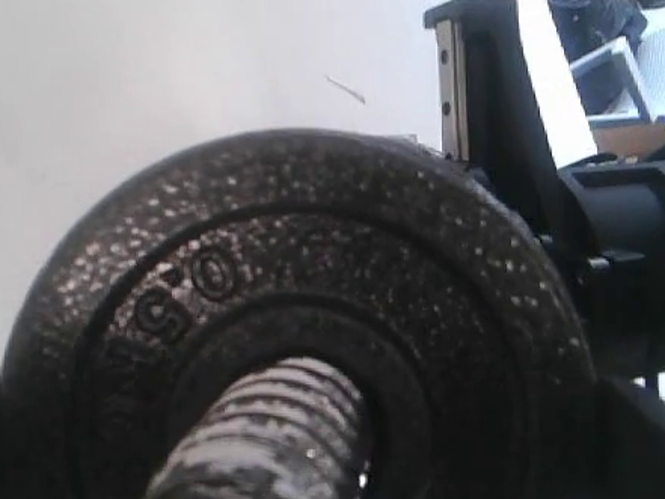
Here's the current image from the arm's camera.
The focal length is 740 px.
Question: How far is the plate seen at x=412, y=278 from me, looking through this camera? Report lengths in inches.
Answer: 4.4 in.

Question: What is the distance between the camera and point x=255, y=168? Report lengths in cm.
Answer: It's 10.9 cm away.

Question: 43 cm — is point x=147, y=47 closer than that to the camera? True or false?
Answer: True.

